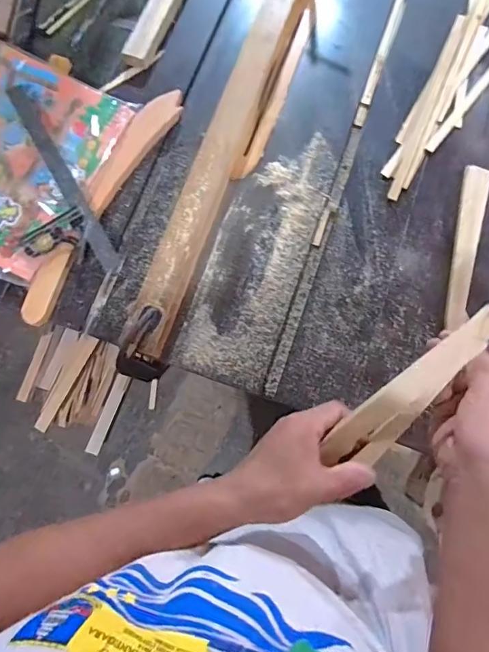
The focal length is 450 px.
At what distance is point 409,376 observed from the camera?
1.326 ft

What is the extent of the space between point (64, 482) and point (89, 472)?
0.262 feet

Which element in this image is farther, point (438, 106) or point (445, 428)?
point (438, 106)

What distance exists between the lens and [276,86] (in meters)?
0.673

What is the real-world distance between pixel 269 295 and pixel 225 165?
0.647ft

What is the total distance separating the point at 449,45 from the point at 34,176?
66.2 cm

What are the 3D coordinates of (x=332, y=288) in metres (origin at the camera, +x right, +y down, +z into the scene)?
(0.123, -0.054, 0.622)

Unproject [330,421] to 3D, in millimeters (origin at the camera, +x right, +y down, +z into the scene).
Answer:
(79, 87, 416)

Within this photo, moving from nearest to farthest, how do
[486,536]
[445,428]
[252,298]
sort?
[486,536]
[445,428]
[252,298]

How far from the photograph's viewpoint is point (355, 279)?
0.622 metres

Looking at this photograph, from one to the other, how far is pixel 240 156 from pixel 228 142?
0.033m

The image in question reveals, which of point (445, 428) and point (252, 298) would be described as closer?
point (445, 428)

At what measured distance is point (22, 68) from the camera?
0.657m

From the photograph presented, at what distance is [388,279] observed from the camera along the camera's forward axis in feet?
2.028

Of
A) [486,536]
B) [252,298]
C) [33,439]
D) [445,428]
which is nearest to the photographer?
[486,536]

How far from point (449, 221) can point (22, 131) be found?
0.628 m

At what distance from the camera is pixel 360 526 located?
1.938 ft

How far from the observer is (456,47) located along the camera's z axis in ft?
2.189

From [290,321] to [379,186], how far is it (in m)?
0.240

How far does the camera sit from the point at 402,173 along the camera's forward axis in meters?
0.636

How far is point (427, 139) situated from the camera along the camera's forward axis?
0.646 m

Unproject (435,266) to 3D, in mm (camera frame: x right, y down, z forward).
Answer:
(270, -84, 619)
